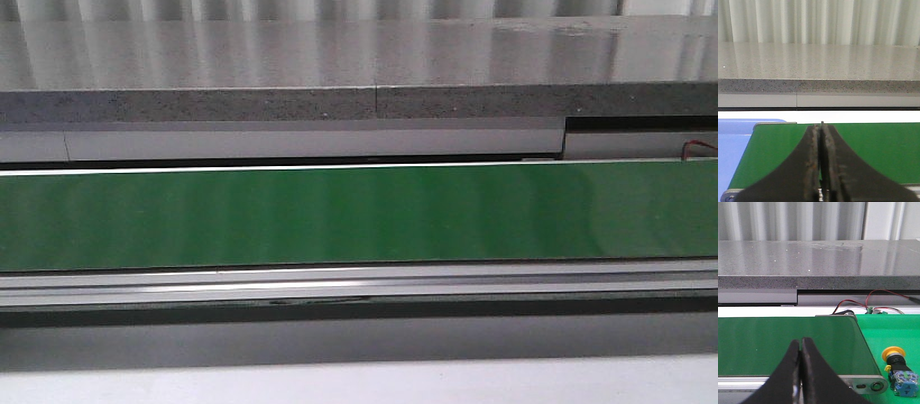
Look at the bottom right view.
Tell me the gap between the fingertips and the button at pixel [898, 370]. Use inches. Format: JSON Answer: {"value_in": 10.5}
